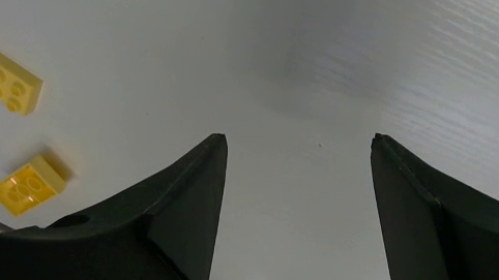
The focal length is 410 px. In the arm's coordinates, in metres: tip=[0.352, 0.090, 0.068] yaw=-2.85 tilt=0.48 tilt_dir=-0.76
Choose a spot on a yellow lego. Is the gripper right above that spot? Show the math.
Yellow lego: at (4, 81)
Where the gripper would land: (336, 59)
Error right in the image ≈ -0.227 m
Error up in the image ≈ -0.034 m
Image right, in the arm's axes = (cos(yaw), sin(yaw)) = (cos(-2.85), sin(-2.85)) = (-0.958, -0.287)
Image up, in the arm's axes = (-sin(yaw), cos(yaw)) = (0.287, -0.958)
Move = error right × image right + error up × image up = -0.227 × (-0.958, -0.287) + (-0.034) × (0.287, -0.958) = (0.208, 0.098) m
New position = tip + move = (0.352, 0.090) + (0.208, 0.098) = (0.560, 0.188) m
Length of the move = √(0.208² + 0.098²) = 0.230 m
Lined up (within 0.02 m)? 0.230 ≥ 0.02, so no
